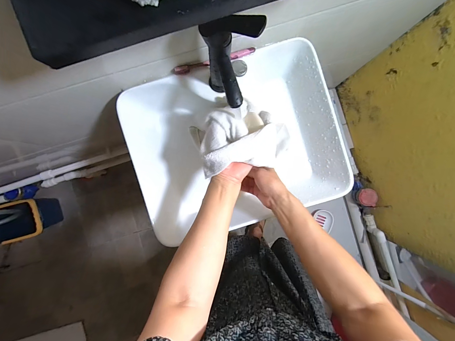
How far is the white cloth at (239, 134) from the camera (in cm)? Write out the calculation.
Edge pixels: (200, 154), (285, 125)
Real size parallel to the image plane ~ 17.9 cm
Apparent size = sqrt((285 - 200)**2 + (154 - 125)**2) = 90 px
Focal length ~ 220 px
Depth = focal length * real size / apparent size = 220 * 17.9 / 90 = 43.8 cm
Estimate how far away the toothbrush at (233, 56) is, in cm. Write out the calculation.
Edge pixels: (171, 72), (254, 51)
Real size parallel to the image plane ~ 19.0 cm
Apparent size = sqrt((254 - 171)**2 + (72 - 51)**2) = 86 px
Depth = focal length * real size / apparent size = 220 * 19.0 / 86 = 48.6 cm
